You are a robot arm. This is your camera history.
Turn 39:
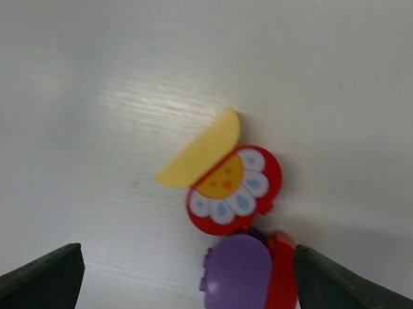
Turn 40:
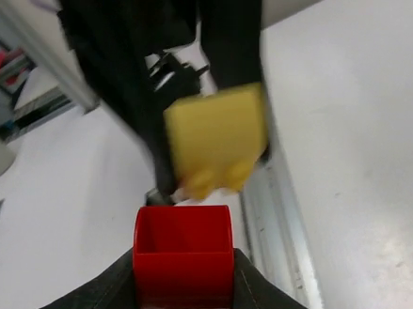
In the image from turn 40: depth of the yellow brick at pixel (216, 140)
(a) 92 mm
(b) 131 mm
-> b
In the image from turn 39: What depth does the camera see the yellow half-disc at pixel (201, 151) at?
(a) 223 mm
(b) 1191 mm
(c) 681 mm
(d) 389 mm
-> a
